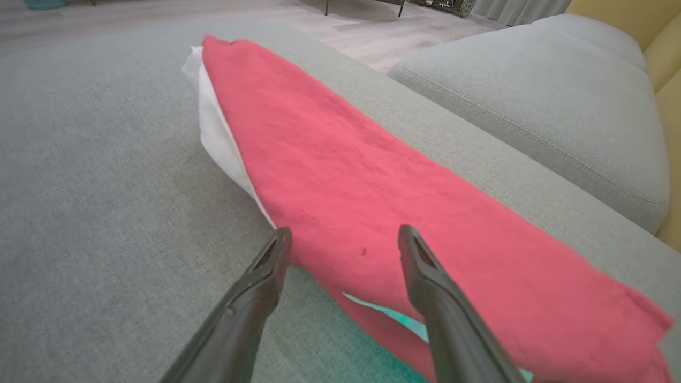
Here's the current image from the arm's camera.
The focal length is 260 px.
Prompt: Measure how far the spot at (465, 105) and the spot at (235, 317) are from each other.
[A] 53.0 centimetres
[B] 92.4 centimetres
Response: [A] 53.0 centimetres

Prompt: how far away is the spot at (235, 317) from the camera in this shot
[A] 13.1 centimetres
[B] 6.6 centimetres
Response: [B] 6.6 centimetres

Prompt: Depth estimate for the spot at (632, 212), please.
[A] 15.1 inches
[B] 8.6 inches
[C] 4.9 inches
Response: [A] 15.1 inches

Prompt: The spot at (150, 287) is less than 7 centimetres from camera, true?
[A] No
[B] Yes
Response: [A] No

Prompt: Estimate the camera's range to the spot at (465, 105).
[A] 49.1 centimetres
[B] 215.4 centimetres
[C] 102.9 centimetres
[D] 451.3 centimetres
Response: [A] 49.1 centimetres

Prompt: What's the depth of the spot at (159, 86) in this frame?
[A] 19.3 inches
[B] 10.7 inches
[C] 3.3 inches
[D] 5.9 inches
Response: [B] 10.7 inches

